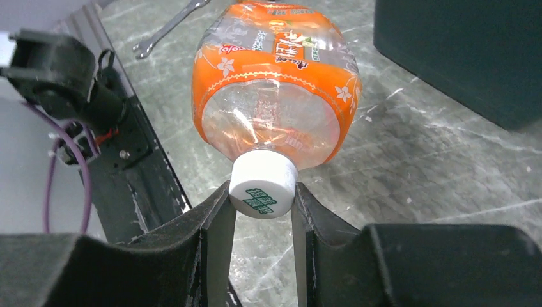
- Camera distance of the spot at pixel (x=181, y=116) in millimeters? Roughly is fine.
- Relative to the camera, the spot at pixel (x=181, y=116) sits at a depth of 420 mm.
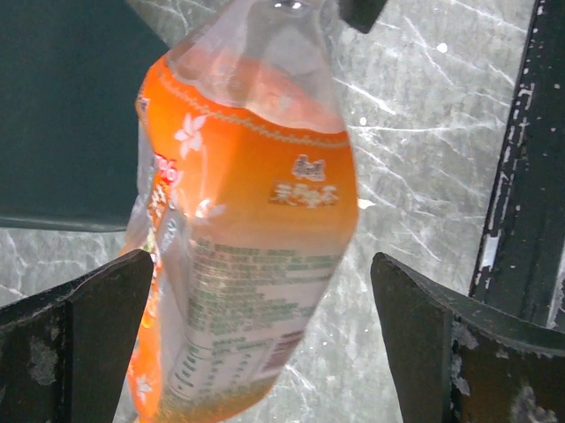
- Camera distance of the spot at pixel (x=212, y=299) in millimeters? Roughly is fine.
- Relative to the camera, the spot at pixel (x=212, y=299) sits at a depth of 112 mm.
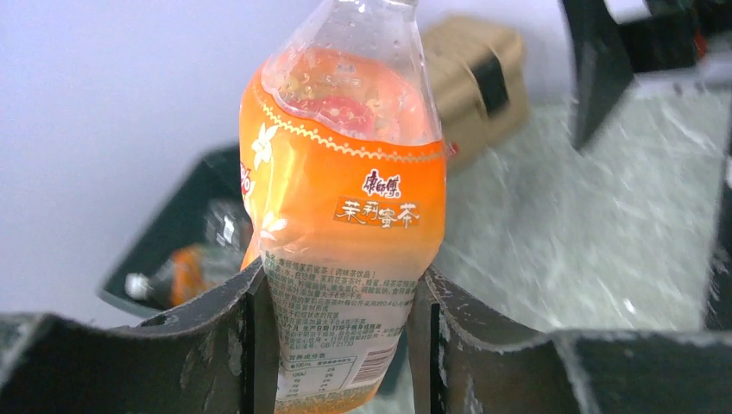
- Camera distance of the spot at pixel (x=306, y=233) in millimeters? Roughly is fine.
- Relative to the camera, the spot at pixel (x=306, y=233) sits at a depth of 104 mm.
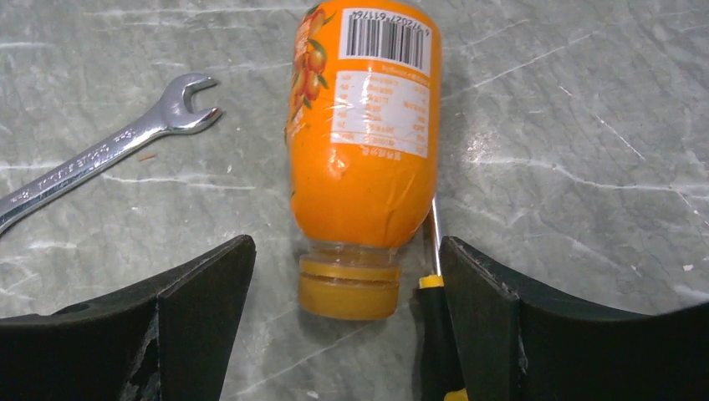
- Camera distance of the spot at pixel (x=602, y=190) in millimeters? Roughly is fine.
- Relative to the camera, the spot at pixel (x=602, y=190) sits at a depth of 165 mm.
